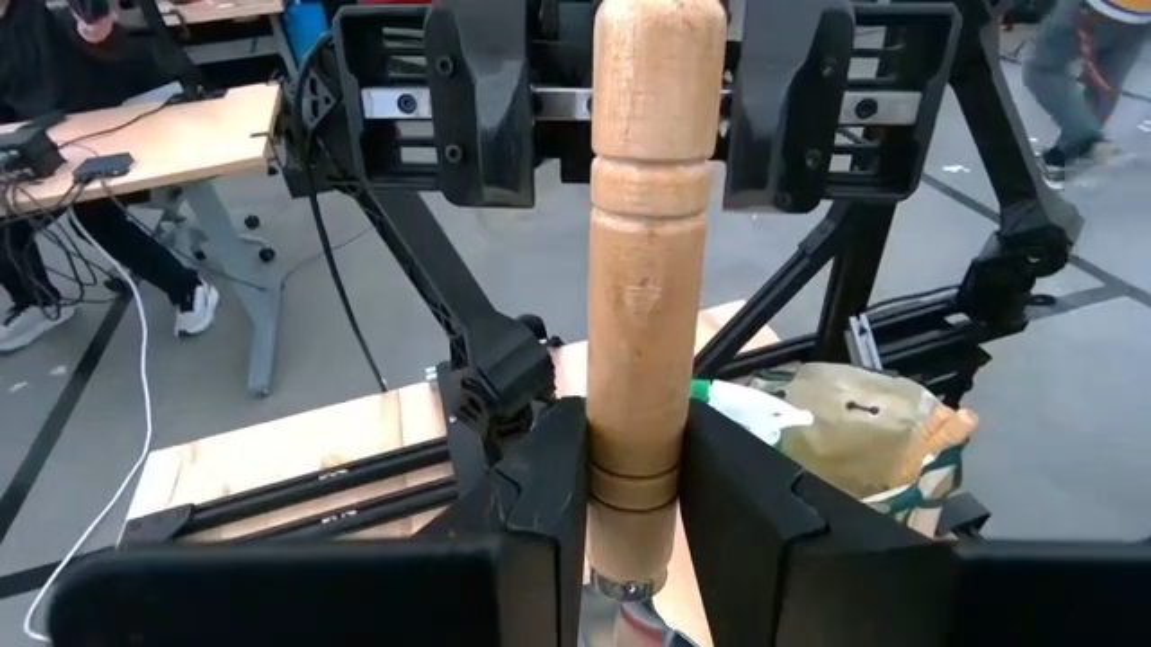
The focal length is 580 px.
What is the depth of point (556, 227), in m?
2.69
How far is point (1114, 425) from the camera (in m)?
1.58
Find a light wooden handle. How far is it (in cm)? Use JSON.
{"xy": [657, 83], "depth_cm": 7.1}
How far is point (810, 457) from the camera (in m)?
0.52
